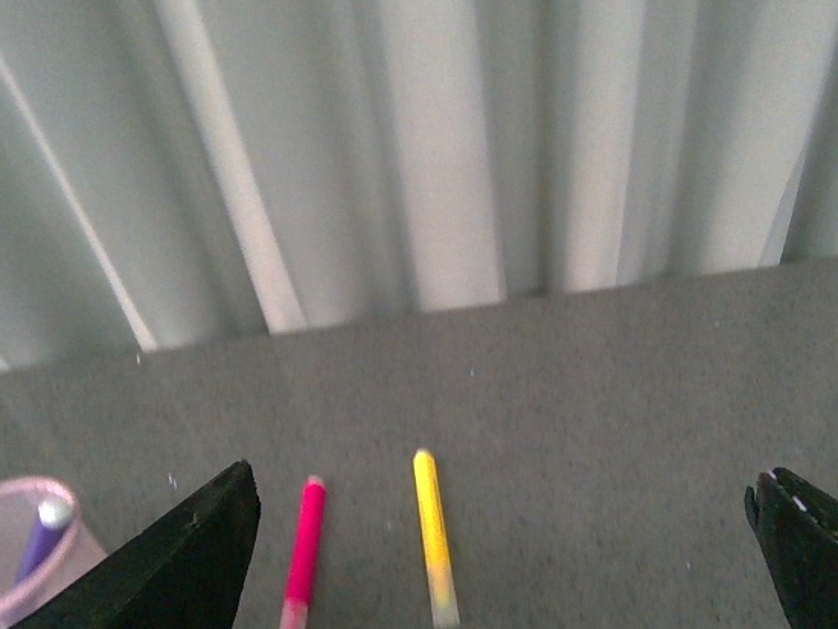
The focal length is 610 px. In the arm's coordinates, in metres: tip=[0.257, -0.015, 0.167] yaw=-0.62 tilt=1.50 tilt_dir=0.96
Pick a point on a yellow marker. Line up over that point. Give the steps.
Yellow marker: at (434, 533)
Spot straight below the gripper: below the image
Error right in the image: about -0.045 m
Error up in the image: about 0.190 m
Image right, in the arm's axes = (cos(yaw), sin(yaw)) = (cos(-0.62), sin(-0.62)) = (0.814, -0.581)
Image up, in the arm's axes = (-sin(yaw), cos(yaw)) = (0.581, 0.814)
Move = error right * image right + error up * image up = -0.045 * (0.814, -0.581) + 0.190 * (0.581, 0.814) = (0.074, 0.181) m
New position = tip + move = (0.257, -0.015) + (0.074, 0.181) = (0.331, 0.166) m
Distance to move = sqrt(0.074^2 + 0.181^2) = 0.196 m
Lined up already (within 0.02 m)? 0.196 >= 0.02, so no
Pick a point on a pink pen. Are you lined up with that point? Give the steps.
Pink pen: at (300, 561)
Spot straight below the gripper: below the image
Error right in the image: about -0.133 m
Error up in the image: about 0.178 m
Image right, in the arm's axes = (cos(yaw), sin(yaw)) = (cos(-0.62), sin(-0.62)) = (0.814, -0.581)
Image up, in the arm's axes = (-sin(yaw), cos(yaw)) = (0.581, 0.814)
Move = error right * image right + error up * image up = -0.133 * (0.814, -0.581) + 0.178 * (0.581, 0.814) = (-0.005, 0.222) m
New position = tip + move = (0.257, -0.015) + (-0.005, 0.222) = (0.252, 0.207) m
Distance to move = sqrt((-0.005)^2 + 0.222^2) = 0.222 m
Lined up (within 0.02 m)? 0.222 >= 0.02, so no
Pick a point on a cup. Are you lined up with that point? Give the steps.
Cup: at (9, 561)
Spot straight below the gripper: below the image
Error right in the image: about -0.285 m
Error up in the image: about 0.147 m
Image right, in the arm's axes = (cos(yaw), sin(yaw)) = (cos(-0.62), sin(-0.62)) = (0.814, -0.581)
Image up, in the arm's axes = (-sin(yaw), cos(yaw)) = (0.581, 0.814)
Move = error right * image right + error up * image up = -0.285 * (0.814, -0.581) + 0.147 * (0.581, 0.814) = (-0.147, 0.285) m
New position = tip + move = (0.257, -0.015) + (-0.147, 0.285) = (0.110, 0.270) m
Distance to move = sqrt((-0.147)^2 + 0.285^2) = 0.321 m
Lined up (within 0.02 m)? 0.321 >= 0.02, so no
